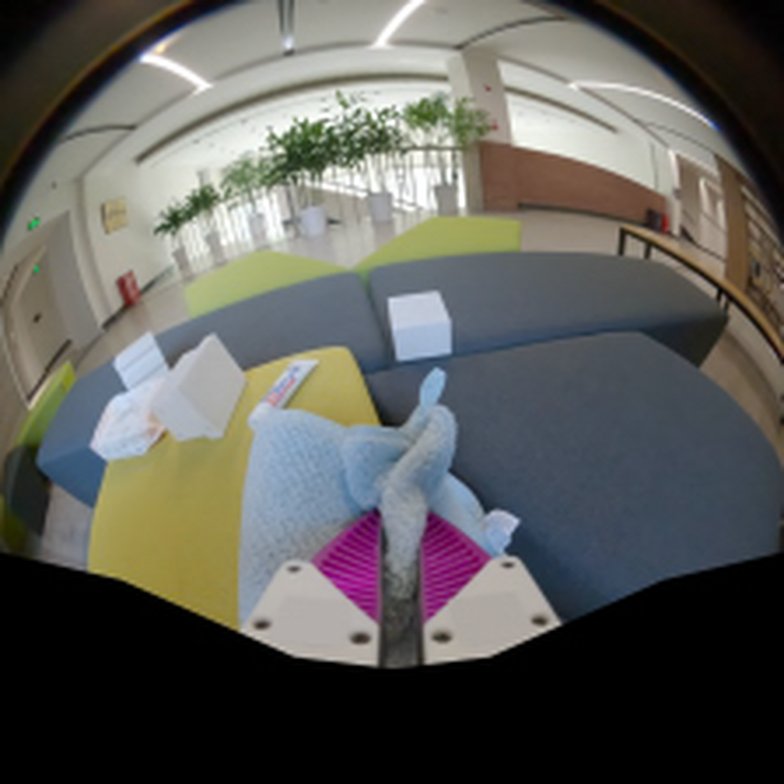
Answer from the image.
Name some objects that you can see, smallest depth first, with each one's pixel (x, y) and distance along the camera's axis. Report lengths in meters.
white box: [201, 393], 0.288 m
white box: [418, 323], 0.415 m
white box: [141, 362], 0.439 m
lime green ottoman: [253, 274], 1.007 m
lime green ottoman: [439, 236], 1.051 m
potted green plant: [306, 152], 2.722 m
potted green plant: [369, 141], 2.865 m
potted green plant: [169, 222], 4.126 m
potted green plant: [201, 204], 4.200 m
potted green plant: [243, 183], 4.305 m

